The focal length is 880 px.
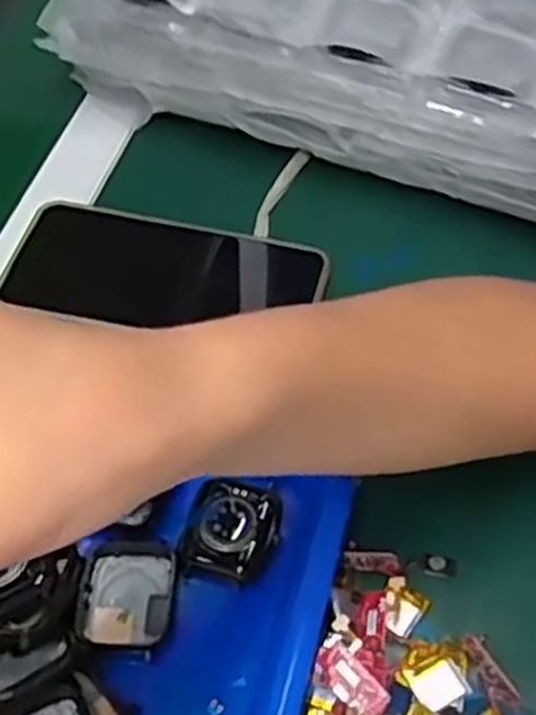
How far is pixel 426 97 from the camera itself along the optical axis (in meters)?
0.444

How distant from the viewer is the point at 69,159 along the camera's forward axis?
0.563 meters

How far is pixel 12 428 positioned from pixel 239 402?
5.5 centimetres

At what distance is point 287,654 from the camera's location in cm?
33.3

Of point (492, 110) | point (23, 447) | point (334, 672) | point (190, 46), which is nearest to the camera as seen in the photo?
point (23, 447)

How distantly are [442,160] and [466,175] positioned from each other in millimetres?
15

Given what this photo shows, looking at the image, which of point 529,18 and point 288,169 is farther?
point 288,169

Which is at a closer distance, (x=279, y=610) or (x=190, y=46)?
(x=279, y=610)

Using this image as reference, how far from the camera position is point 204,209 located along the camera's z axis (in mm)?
554

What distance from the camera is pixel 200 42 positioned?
1.564 ft

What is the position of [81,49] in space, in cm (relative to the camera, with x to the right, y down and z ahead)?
(-10.5, -17.4, 51.2)

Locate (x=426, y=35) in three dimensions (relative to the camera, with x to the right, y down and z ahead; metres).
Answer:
(0.081, -0.163, 0.448)

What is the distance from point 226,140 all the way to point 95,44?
0.290ft

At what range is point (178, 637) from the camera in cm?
34.0

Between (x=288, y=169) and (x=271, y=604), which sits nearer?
(x=271, y=604)

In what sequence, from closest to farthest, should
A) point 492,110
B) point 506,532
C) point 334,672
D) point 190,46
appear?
point 334,672
point 506,532
point 492,110
point 190,46

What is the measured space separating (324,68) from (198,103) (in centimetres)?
8.4

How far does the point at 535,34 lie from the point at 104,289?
25.4cm

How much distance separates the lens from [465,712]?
32.0cm

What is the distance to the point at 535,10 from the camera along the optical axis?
1.488 feet

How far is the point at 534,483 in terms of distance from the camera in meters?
0.363

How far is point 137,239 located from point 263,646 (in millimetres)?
229

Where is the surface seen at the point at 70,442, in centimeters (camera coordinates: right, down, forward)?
(-4.1, 1.8, 18.4)
